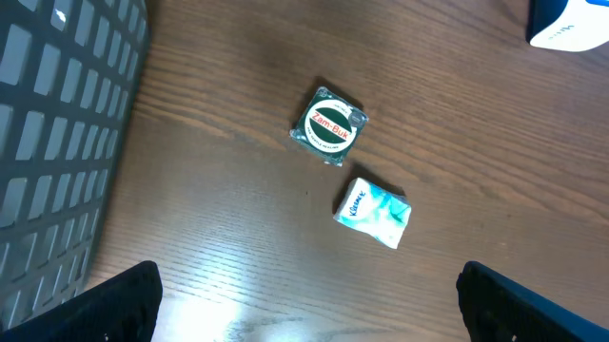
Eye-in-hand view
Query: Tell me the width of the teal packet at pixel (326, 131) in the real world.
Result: ~6cm
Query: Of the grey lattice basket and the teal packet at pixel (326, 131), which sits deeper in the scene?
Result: the teal packet
